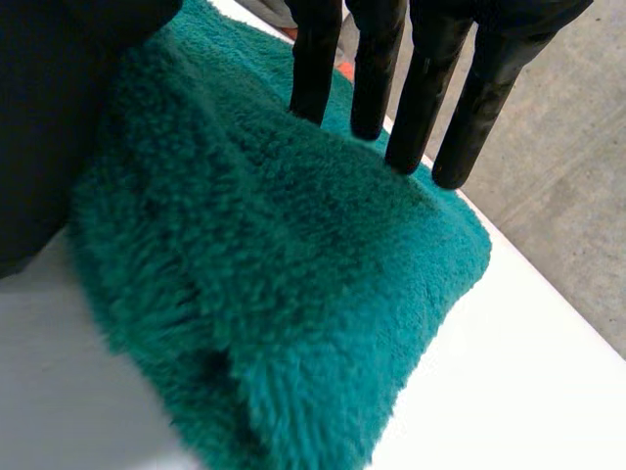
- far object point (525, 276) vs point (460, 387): point (525, 276)
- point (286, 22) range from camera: 58.0 cm
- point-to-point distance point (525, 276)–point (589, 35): 40.9 cm
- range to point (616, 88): 56.3 cm
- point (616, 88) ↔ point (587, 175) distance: 13.1 cm
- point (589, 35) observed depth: 58.9 cm
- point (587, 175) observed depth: 57.9 cm
